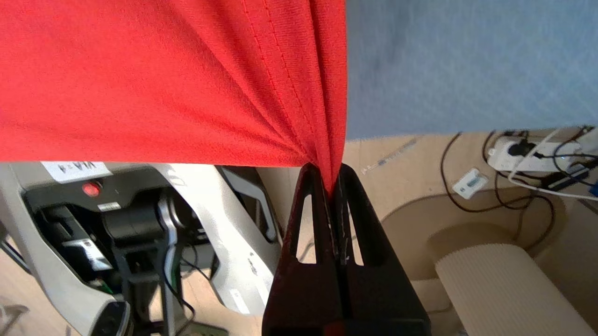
Q1. Identify whichever of pixel <47, 315> and pixel <401, 196> lies farther from the camera.
A1. pixel <47, 315>

Q2. How much more depth does pixel <47, 309> have than pixel <390, 220> in cm? Roughly is fine. Number only.
A2. 17

Q3. I'm wondering how far pixel <401, 196> is from pixel <47, 309>. In cm, please. Roughly is fine. Number only.
A3. 132

